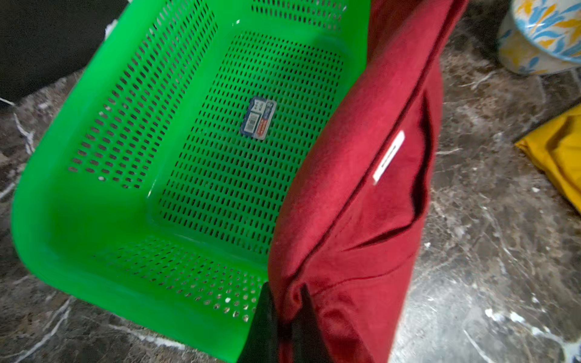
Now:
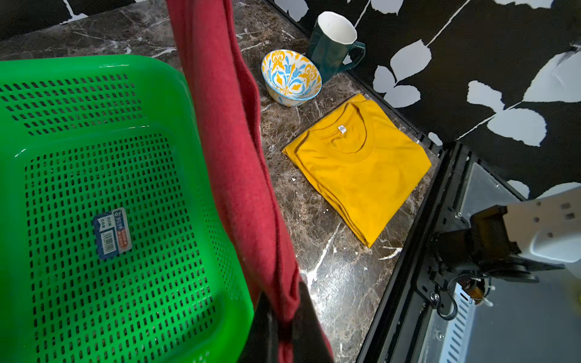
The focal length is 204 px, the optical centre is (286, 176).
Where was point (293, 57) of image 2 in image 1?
out of view
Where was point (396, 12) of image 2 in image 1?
out of view
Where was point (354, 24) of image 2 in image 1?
out of view
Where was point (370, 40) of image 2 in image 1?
out of view
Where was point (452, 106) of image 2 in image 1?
out of view
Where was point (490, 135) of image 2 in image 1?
out of view
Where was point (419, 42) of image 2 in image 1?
out of view
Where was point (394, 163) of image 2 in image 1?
out of view
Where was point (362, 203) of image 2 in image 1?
out of view
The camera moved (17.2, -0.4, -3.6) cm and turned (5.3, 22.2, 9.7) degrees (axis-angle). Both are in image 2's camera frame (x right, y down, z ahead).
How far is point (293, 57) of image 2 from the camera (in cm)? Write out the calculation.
In image 1: out of view, so can't triangulate
Depth ≈ 41.9 cm
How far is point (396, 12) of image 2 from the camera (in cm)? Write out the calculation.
In image 1: out of view, so can't triangulate
Depth ≈ 45.2 cm
